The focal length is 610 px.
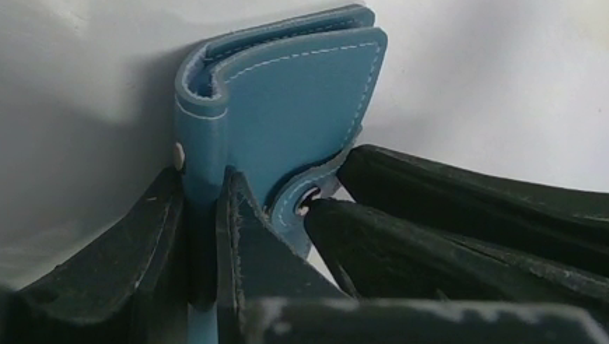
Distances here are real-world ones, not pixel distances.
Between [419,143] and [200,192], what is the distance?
14.5cm

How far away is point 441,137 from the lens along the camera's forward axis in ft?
0.874

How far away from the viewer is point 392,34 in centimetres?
18.9

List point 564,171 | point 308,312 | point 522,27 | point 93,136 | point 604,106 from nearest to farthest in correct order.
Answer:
1. point 308,312
2. point 93,136
3. point 522,27
4. point 604,106
5. point 564,171

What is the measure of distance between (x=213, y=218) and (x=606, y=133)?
0.468 m

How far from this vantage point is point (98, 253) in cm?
9.0

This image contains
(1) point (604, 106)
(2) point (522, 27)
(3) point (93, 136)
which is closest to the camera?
(3) point (93, 136)

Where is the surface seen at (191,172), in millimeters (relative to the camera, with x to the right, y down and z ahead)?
(-24, 0, 127)

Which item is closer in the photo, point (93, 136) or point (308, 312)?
point (308, 312)

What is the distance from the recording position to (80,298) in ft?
0.236

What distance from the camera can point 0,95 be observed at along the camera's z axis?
10.4cm

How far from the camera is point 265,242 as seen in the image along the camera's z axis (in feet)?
0.319

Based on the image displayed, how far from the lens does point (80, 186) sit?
131mm

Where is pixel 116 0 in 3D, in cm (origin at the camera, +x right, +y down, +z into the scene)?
(-3.6, -3.3, 11.0)

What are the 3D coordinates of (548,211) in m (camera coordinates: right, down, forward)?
(0.066, 0.010, 0.179)

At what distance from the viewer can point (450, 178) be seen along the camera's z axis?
18.3 centimetres

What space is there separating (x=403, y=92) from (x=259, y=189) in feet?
0.261

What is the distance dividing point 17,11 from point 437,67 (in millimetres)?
160

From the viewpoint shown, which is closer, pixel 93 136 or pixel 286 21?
pixel 93 136

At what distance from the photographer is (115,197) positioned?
0.142 m

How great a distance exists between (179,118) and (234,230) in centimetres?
3.0

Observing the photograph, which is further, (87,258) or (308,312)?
(87,258)

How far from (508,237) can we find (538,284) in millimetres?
33
